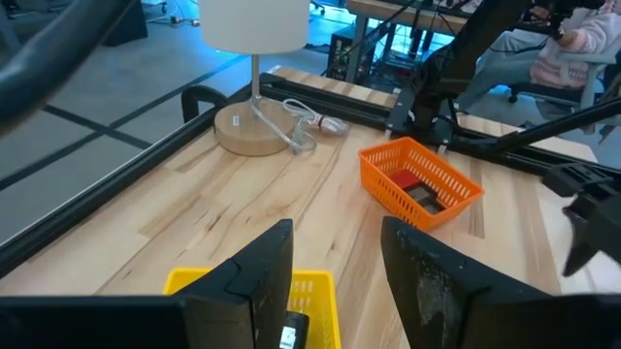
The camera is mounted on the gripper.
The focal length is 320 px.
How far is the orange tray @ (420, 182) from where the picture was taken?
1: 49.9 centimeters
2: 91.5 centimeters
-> 1
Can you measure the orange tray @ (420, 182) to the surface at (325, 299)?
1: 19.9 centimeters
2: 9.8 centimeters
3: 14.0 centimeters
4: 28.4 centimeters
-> 4
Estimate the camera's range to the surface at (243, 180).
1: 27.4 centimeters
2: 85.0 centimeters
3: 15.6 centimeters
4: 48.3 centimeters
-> 4
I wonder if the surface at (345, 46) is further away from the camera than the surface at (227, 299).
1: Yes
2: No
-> 1
